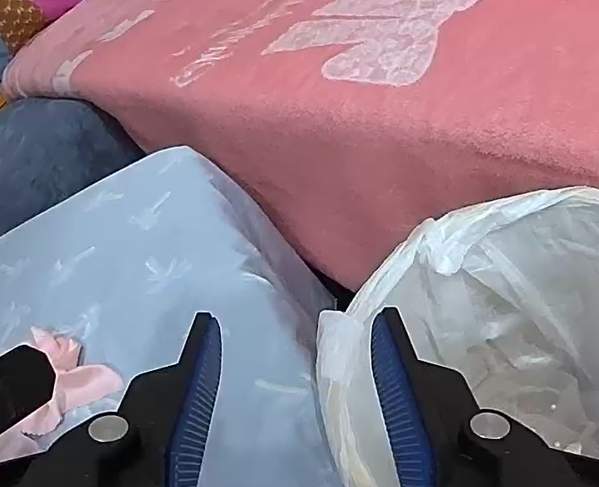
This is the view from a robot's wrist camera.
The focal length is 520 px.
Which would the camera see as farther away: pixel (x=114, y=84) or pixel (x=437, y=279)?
pixel (x=114, y=84)

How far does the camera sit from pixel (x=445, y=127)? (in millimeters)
379 millimeters

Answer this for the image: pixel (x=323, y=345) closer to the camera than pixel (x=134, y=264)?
yes

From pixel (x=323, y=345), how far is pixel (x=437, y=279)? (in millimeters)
96 millimeters

